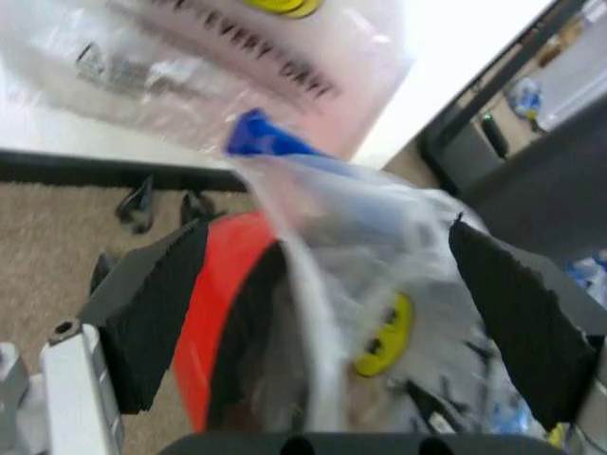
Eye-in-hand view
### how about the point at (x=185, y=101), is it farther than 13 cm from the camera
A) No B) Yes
B

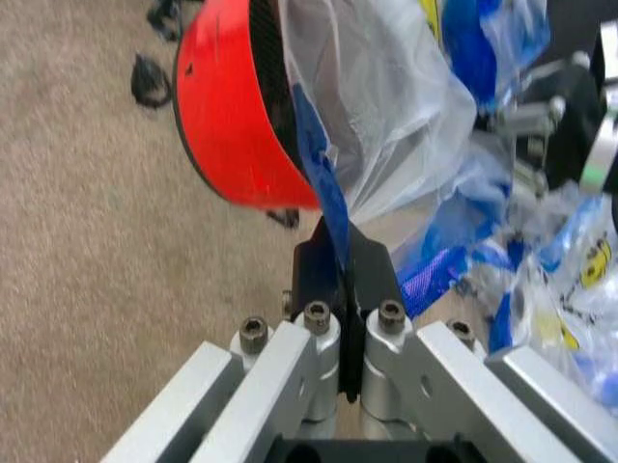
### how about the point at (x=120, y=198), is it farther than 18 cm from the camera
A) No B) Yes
B

